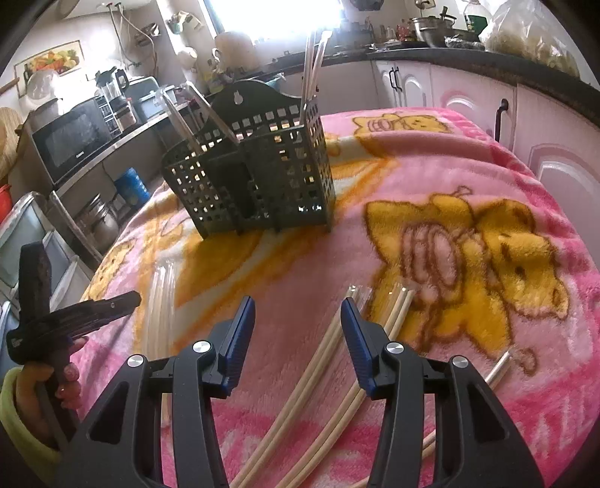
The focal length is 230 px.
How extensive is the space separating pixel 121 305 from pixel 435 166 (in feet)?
1.394

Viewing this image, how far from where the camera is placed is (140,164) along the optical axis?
1297 millimetres

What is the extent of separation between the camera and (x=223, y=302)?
8.01 inches

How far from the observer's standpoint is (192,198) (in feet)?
0.809

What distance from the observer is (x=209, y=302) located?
20.8 cm

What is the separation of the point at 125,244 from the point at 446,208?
53.0 cm

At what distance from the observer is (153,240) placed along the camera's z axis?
0.337 metres

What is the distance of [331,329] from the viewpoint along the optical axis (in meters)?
0.158

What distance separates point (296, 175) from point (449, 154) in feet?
0.840

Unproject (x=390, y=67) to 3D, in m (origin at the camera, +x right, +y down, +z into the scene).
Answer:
(0.445, -0.863, 0.790)

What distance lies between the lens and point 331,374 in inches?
5.31

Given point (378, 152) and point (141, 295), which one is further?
point (378, 152)

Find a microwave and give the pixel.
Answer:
[71,139]

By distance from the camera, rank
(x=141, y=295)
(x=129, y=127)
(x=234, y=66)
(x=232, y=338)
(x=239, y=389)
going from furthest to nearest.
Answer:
(x=234, y=66) > (x=129, y=127) > (x=141, y=295) > (x=239, y=389) > (x=232, y=338)

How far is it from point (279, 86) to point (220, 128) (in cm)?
127.8

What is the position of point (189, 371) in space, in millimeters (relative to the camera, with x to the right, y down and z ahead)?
(-36, 42, 63)

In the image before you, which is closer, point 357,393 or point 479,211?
point 357,393

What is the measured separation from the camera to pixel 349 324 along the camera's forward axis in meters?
0.102
